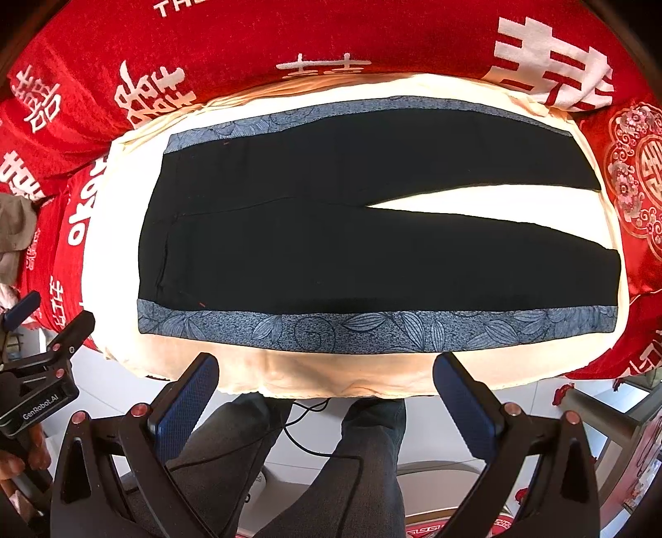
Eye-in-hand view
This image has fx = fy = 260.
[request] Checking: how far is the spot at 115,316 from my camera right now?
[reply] 36.2 centimetres
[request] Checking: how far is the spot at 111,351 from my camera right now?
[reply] 35.7 centimetres
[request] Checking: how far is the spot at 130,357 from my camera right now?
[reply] 35.3 centimetres
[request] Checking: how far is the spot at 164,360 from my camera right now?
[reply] 33.1 centimetres
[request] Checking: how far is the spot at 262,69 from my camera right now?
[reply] 27.3 centimetres
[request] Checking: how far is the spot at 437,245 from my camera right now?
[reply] 25.6 centimetres
